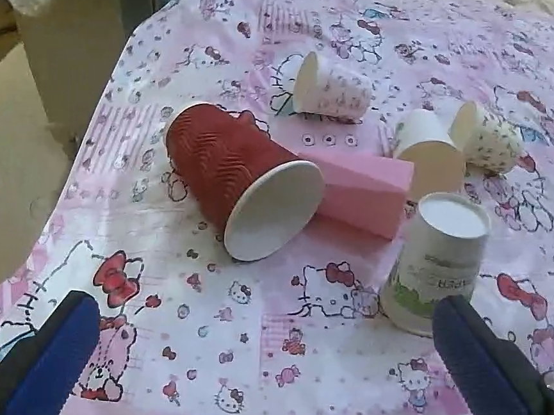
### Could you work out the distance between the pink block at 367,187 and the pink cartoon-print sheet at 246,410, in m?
0.183 m

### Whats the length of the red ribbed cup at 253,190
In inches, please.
About 5.3 in.

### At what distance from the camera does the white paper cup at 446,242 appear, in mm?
Its depth is about 226 mm.

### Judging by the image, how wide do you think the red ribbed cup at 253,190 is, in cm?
I'd estimate 7.3 cm.

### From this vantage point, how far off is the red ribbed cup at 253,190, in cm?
Its depth is about 24.8 cm.

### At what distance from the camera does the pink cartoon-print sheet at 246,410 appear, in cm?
The pink cartoon-print sheet at 246,410 sits about 20.2 cm away.

